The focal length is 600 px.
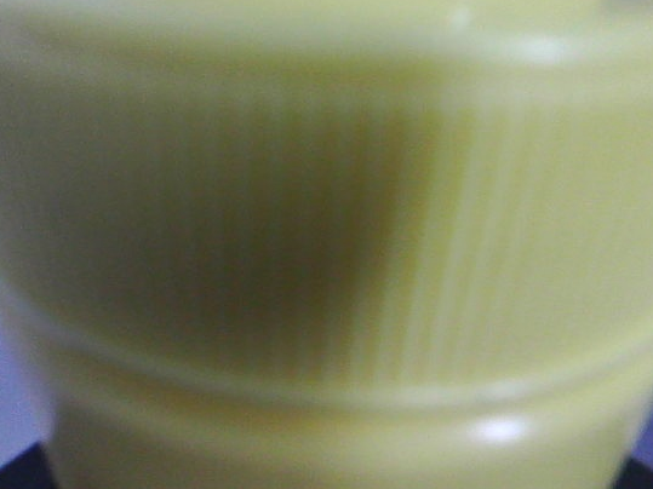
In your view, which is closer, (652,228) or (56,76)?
(56,76)

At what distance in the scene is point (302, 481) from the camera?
0.211ft

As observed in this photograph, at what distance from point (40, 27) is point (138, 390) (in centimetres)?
12.7

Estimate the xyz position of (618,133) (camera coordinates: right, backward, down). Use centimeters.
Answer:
(8.6, -18.3, -3.3)

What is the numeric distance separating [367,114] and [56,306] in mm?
72

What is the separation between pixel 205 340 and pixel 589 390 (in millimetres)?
148

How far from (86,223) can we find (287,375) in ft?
0.185

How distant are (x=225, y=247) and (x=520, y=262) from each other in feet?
0.298

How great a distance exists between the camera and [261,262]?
8.8 centimetres

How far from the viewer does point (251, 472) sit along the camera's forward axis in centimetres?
7.5

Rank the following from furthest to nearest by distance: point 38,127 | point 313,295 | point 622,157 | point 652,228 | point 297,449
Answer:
point 652,228 → point 622,157 → point 38,127 → point 313,295 → point 297,449

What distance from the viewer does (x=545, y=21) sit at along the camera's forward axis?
0.165m

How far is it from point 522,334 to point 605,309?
56 millimetres

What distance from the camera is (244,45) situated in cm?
14.4

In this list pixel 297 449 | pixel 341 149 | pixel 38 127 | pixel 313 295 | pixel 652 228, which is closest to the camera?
pixel 297 449

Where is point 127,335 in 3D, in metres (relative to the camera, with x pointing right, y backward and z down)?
(-0.028, -0.084, 0.013)

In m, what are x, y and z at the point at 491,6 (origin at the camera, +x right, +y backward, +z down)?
(0.041, -0.151, -0.059)

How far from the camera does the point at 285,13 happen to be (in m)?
0.145

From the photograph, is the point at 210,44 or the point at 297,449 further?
the point at 210,44

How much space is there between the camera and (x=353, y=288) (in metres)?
0.096

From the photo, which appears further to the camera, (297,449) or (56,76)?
(56,76)

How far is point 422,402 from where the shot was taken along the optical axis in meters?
0.096

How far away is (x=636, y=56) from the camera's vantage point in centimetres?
18.0
